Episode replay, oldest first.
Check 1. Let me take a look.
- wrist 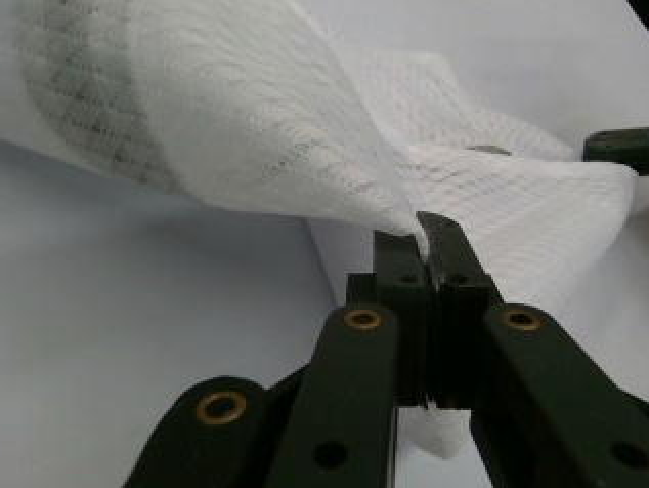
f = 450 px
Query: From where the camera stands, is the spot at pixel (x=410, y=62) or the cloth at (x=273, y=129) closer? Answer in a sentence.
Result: In the depth comparison of the spot at pixel (x=410, y=62) and the cloth at (x=273, y=129), the closer one is the cloth at (x=273, y=129).
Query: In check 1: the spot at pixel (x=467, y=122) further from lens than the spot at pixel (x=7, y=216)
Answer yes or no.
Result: Yes
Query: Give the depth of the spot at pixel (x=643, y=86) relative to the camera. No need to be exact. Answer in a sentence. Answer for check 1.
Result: The camera depth at the spot at pixel (x=643, y=86) is 376mm.
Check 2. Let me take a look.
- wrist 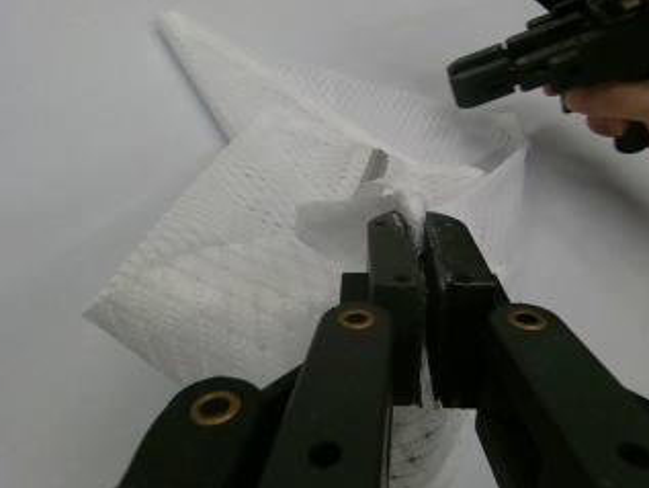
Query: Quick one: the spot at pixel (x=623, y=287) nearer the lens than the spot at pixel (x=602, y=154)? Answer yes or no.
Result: Yes
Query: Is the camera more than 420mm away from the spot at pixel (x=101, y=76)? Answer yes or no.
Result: No
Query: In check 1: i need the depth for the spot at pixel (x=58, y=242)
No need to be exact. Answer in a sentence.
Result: Seen from the camera, the spot at pixel (x=58, y=242) lies at a depth of 134mm.
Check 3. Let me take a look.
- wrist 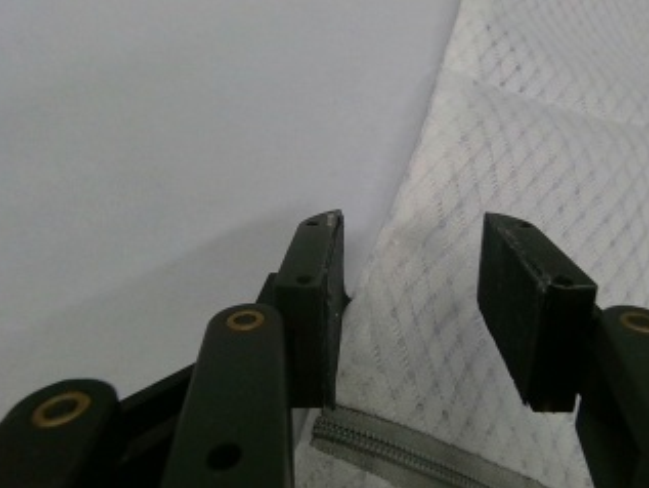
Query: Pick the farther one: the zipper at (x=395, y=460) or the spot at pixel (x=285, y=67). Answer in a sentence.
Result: Looking at the zipper at (x=395, y=460) and the spot at pixel (x=285, y=67), the one further back is the spot at pixel (x=285, y=67).
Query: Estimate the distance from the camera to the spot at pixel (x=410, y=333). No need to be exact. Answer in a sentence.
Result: Seen from the camera, the spot at pixel (x=410, y=333) lies at a depth of 101mm.
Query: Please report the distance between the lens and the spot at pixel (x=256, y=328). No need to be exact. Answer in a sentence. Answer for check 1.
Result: The estimated depth of the spot at pixel (x=256, y=328) from the camera is 146mm.
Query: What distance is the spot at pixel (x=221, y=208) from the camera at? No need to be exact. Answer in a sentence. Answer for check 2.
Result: The z-distance from the camera to the spot at pixel (x=221, y=208) is 228mm.
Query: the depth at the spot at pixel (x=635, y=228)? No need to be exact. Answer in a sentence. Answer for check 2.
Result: Looking through the camera, the spot at pixel (x=635, y=228) is about 313mm away.
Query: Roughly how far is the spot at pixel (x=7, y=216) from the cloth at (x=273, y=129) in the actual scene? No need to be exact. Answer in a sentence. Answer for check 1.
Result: Going straight from the spot at pixel (x=7, y=216) to the cloth at (x=273, y=129) covers 83mm.
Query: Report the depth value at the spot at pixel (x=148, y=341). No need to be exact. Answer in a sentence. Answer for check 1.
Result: The spot at pixel (x=148, y=341) has a depth from the camera of 132mm.
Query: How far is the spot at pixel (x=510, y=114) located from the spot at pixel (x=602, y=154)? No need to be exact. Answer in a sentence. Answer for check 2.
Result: Measured point to point, the spot at pixel (x=510, y=114) and the spot at pixel (x=602, y=154) are 102mm apart.
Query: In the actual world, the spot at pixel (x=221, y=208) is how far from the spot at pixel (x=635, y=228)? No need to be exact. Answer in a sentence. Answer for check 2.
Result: The spot at pixel (x=635, y=228) lies at a distance from the spot at pixel (x=221, y=208) of about 298mm.
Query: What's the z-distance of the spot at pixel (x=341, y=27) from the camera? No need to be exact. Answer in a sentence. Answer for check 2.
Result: The spot at pixel (x=341, y=27) is at a depth of 351mm.
